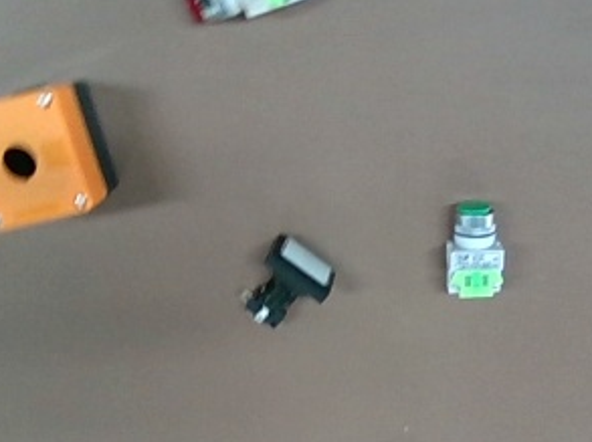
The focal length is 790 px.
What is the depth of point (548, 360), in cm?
60.1
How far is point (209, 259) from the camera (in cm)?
57.1
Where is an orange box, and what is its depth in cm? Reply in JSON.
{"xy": [31, 148], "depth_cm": 48.1}
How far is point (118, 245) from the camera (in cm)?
56.7
